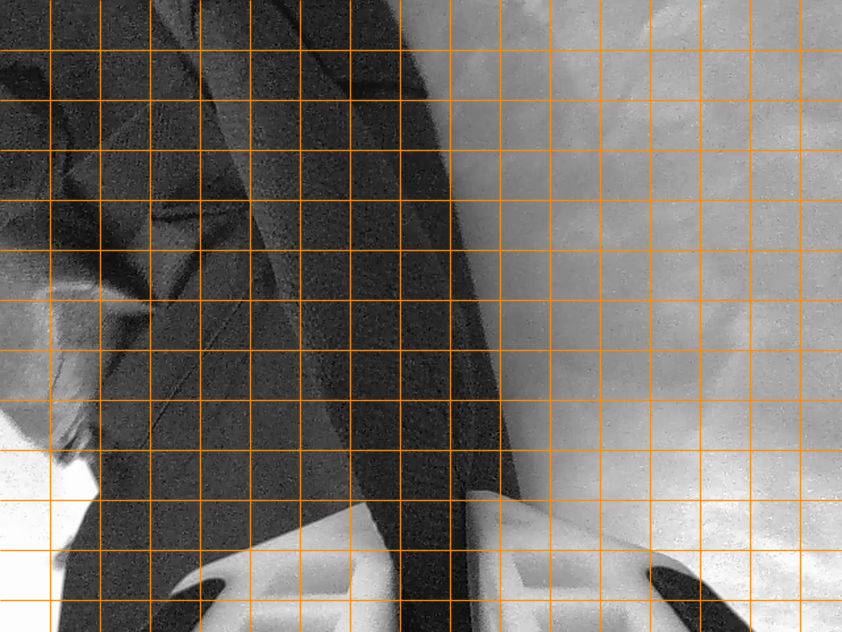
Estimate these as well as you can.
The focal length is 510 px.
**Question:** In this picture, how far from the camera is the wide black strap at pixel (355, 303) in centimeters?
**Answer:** It's about 7.7 centimetres away.

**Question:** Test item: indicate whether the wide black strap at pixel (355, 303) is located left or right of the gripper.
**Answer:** Pretty sure it's left.

